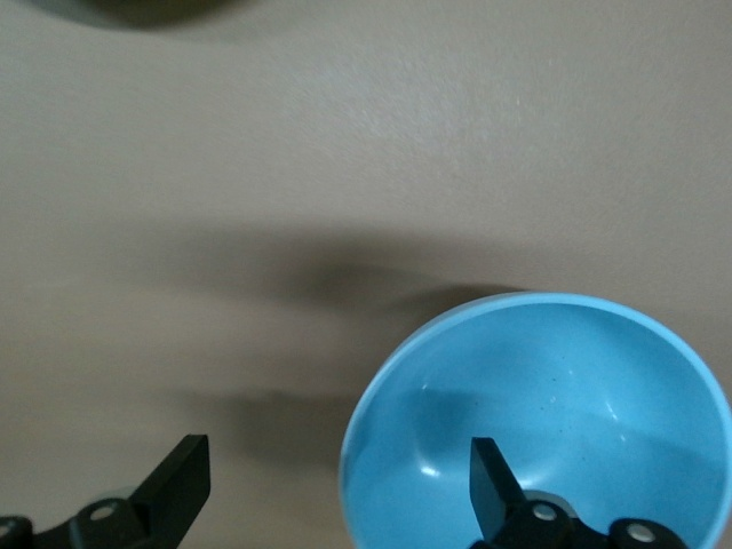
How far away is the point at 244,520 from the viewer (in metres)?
0.22

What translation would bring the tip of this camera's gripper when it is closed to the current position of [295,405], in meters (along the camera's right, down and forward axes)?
(-0.024, -0.004, 0.041)

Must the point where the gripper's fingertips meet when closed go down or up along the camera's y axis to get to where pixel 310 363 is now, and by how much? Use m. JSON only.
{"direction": "up", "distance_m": 0.024}

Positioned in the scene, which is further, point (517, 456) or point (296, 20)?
point (517, 456)

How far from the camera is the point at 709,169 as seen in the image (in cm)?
17.9

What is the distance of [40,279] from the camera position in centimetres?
19.6

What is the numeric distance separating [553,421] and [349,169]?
0.14m

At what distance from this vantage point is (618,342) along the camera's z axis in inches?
6.38

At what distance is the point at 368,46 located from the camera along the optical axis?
17.2cm

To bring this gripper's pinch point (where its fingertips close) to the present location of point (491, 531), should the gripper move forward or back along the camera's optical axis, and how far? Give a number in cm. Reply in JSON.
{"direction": "back", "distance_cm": 4.4}

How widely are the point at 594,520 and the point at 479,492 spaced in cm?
8.8

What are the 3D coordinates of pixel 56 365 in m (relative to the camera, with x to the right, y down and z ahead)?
(-0.145, 0.040, 0.204)

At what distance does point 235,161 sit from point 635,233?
170mm

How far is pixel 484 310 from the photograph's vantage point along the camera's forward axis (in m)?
0.15

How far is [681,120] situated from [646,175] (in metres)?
0.02

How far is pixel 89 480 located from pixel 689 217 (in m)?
0.30

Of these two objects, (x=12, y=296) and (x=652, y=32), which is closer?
(x=652, y=32)

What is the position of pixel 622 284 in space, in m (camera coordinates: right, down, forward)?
(0.109, 0.002, 0.190)

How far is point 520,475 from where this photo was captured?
0.650ft

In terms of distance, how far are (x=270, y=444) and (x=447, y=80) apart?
0.18 meters

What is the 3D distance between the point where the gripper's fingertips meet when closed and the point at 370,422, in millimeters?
14

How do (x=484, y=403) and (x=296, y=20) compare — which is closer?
(x=296, y=20)

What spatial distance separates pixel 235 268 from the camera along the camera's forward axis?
0.19 meters

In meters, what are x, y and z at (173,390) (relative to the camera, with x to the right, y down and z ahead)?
(-0.091, 0.052, 0.205)

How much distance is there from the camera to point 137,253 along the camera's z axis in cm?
19.2
